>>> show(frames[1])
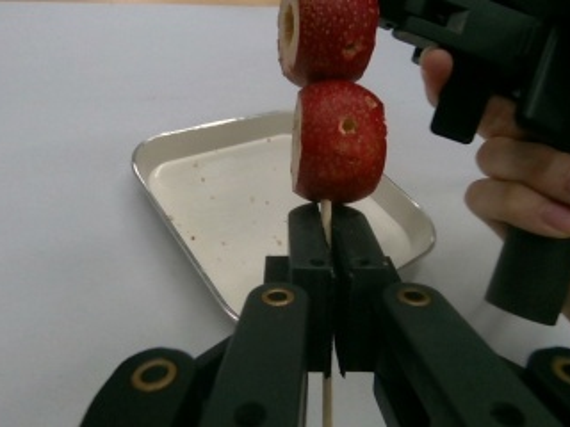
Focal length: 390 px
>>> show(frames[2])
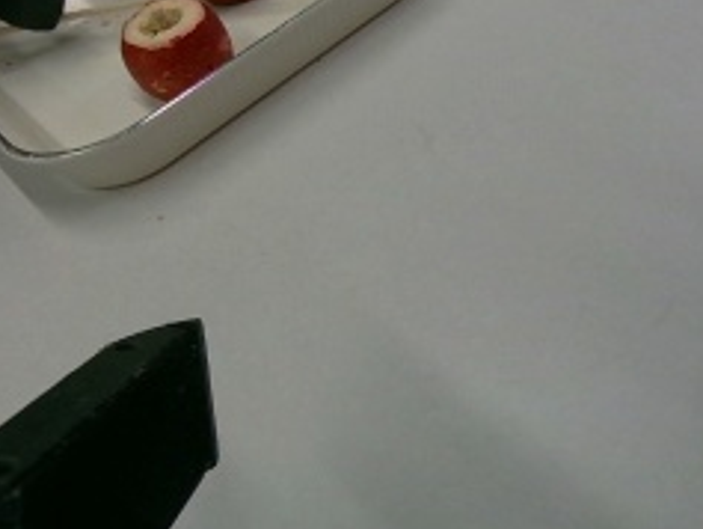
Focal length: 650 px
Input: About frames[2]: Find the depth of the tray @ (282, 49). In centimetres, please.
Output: Roughly 19.1cm.
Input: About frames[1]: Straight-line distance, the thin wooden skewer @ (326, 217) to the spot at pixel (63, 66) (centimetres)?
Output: About 29.9cm.
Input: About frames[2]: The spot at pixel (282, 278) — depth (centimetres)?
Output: Maybe 15.4cm.
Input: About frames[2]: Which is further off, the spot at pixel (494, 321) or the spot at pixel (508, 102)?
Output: The spot at pixel (508, 102), by depth.
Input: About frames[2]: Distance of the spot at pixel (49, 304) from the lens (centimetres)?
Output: About 17.2cm.
